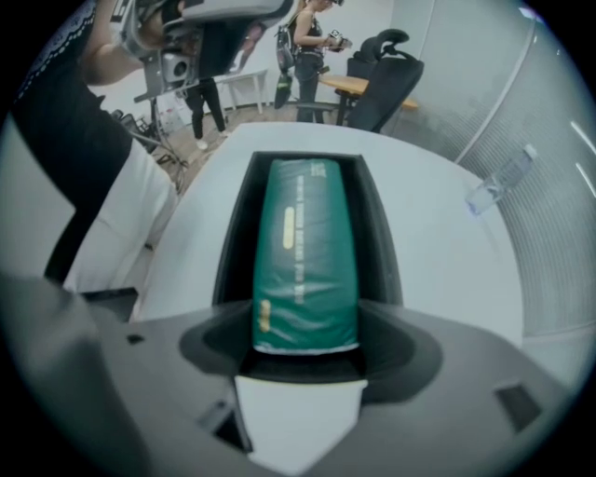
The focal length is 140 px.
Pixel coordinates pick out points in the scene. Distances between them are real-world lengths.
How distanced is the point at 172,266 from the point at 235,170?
8.67 inches

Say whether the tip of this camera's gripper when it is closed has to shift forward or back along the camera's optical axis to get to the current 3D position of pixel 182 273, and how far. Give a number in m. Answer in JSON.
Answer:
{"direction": "forward", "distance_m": 0.068}

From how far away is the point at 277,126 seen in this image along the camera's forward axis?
349mm

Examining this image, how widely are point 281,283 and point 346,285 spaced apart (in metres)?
0.04

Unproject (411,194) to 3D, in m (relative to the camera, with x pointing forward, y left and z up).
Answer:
(0.239, -0.226, 0.080)

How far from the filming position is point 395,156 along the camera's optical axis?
293mm

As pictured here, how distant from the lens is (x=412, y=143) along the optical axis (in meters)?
1.03

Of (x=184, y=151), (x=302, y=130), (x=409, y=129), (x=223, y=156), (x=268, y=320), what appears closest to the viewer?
(x=268, y=320)

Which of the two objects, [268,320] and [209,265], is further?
[209,265]

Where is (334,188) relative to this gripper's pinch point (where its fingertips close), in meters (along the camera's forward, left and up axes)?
(0.004, -0.035, 0.090)

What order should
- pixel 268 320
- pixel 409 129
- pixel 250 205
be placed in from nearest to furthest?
pixel 268 320 → pixel 250 205 → pixel 409 129

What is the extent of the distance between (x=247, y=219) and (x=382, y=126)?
2.025 ft

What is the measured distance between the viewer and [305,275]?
8.5cm

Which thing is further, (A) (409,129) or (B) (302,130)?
(A) (409,129)

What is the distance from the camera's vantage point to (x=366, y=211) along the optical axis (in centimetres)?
12.1

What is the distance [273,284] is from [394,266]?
0.293ft

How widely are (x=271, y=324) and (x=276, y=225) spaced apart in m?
0.06

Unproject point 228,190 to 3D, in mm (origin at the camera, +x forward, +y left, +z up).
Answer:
(242, 136, 81)

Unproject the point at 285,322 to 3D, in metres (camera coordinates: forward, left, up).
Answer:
(0.073, 0.009, -0.052)

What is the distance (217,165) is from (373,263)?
35.5 cm

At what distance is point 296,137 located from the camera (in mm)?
318

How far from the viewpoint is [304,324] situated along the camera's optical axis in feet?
0.24

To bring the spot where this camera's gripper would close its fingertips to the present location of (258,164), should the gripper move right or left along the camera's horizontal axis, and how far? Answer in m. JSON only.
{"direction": "left", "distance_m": 0.040}

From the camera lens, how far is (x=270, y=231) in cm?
9.8

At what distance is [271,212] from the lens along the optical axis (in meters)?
0.10

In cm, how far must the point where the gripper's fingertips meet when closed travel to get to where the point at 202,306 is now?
14.6

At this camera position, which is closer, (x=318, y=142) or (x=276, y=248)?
(x=276, y=248)
